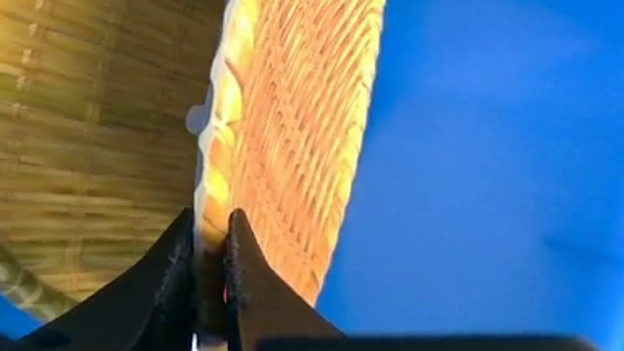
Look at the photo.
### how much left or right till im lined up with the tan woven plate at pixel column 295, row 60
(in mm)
Something like 22 millimetres to the right.

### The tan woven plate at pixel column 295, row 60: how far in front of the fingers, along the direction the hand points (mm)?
52 millimetres or so.

